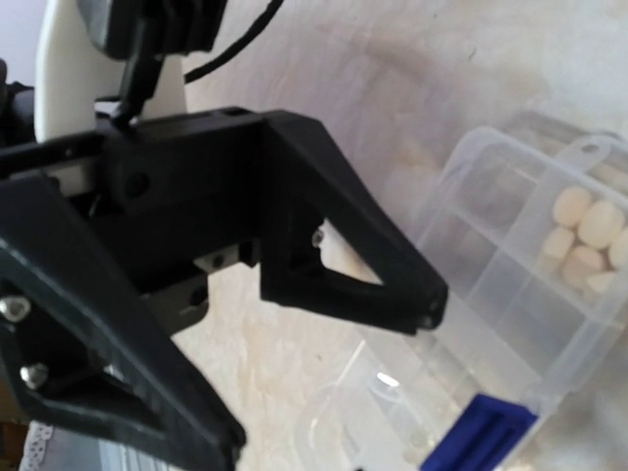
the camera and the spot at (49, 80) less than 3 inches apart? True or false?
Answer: false
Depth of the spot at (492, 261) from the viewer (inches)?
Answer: Estimated at 5.9 inches.
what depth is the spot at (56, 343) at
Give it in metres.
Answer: 0.115 metres from the camera.
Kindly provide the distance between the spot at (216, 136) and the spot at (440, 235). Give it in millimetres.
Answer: Estimated: 83 millimetres.
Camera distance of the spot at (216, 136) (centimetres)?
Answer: Looks like 14.5 centimetres.
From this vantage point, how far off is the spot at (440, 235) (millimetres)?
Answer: Estimated at 171 millimetres.
